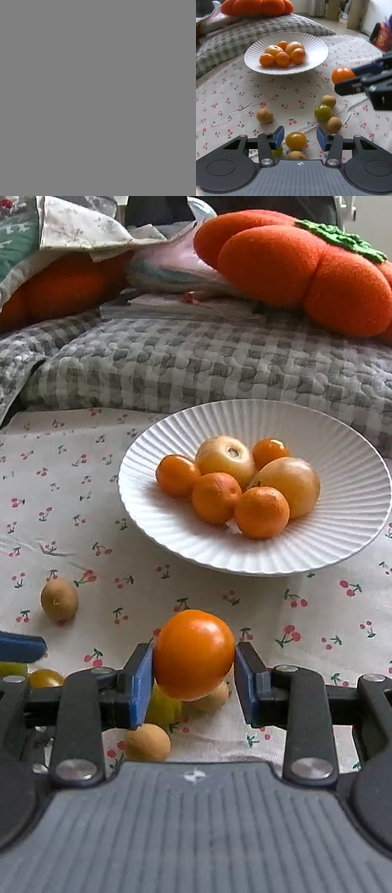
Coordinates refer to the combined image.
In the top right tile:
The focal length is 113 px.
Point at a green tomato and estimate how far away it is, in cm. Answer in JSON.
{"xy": [323, 112], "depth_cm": 18.4}
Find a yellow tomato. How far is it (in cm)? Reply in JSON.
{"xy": [295, 141], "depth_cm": 15.6}
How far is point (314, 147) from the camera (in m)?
0.172
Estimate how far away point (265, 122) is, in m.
0.185
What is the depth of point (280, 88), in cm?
24.0
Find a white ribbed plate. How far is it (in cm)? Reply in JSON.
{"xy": [319, 49], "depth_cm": 27.0}
